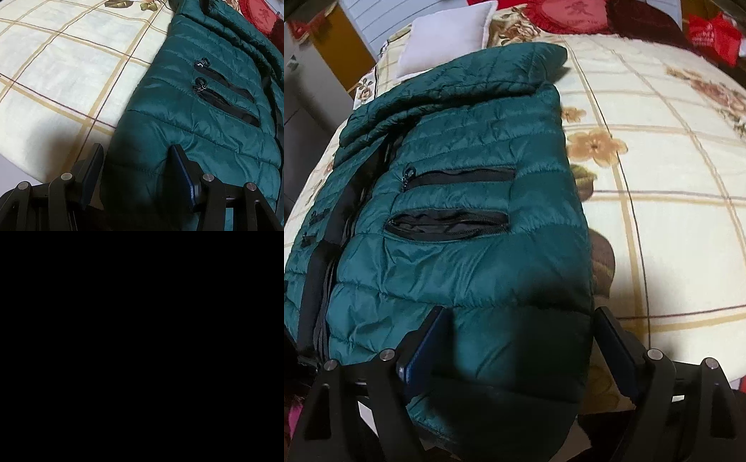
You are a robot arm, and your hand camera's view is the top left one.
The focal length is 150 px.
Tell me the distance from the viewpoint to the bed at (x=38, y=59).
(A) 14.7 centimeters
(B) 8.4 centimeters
A
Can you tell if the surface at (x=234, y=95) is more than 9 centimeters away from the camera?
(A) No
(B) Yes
B
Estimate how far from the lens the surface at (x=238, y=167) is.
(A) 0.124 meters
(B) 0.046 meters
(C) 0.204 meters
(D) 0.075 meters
A
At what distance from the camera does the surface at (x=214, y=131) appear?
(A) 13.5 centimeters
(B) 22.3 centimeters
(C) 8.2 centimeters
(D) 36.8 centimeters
A
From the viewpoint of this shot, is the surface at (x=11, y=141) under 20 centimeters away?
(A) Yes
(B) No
A
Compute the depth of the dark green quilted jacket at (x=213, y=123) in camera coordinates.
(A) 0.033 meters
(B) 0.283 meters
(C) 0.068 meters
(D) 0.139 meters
D
